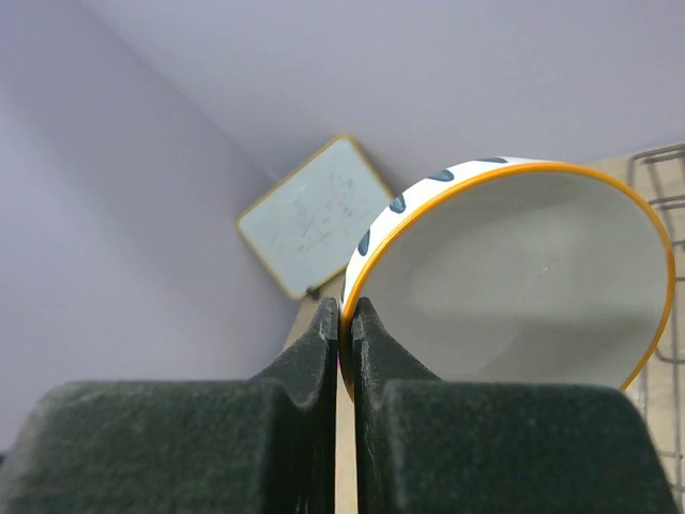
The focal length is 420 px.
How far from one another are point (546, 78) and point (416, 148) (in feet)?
0.78

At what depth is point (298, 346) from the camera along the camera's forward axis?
0.321ft

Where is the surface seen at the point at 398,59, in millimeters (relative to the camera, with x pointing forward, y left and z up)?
(601, -71, 292)

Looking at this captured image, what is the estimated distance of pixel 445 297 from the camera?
0.582 ft

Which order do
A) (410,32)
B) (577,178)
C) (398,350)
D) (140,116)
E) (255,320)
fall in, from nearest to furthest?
1. (398,350)
2. (577,178)
3. (410,32)
4. (140,116)
5. (255,320)

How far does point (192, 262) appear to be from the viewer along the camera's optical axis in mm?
796

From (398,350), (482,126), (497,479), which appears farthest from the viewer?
(482,126)

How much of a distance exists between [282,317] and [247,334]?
89mm

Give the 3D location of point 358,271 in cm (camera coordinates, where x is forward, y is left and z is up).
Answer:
(13.2, -0.3, -0.3)

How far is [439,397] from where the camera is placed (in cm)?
3.4

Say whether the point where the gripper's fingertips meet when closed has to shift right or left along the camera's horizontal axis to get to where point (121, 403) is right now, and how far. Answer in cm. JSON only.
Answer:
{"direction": "left", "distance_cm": 1.7}

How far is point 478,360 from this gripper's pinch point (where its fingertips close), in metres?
0.07

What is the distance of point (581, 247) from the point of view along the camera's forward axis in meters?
0.16

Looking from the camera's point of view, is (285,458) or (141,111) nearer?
(285,458)

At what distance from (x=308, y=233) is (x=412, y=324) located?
0.68 meters

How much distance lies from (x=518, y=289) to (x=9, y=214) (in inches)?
28.51

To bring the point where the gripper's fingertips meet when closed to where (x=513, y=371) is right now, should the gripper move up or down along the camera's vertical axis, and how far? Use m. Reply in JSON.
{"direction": "down", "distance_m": 0.031}

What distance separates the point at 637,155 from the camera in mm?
570

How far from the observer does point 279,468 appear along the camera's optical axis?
3.8 cm

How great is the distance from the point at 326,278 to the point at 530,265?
0.70 metres

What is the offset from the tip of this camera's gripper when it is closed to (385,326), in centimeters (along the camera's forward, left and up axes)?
(1.9, -1.6, -1.0)

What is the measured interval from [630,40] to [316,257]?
0.59m

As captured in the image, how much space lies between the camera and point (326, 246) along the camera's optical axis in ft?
2.75

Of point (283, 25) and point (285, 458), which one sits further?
point (283, 25)

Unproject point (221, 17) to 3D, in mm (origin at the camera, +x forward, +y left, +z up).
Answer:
(634, 196, 374)

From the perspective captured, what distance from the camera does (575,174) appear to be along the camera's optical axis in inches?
5.36

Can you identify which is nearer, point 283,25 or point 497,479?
point 497,479
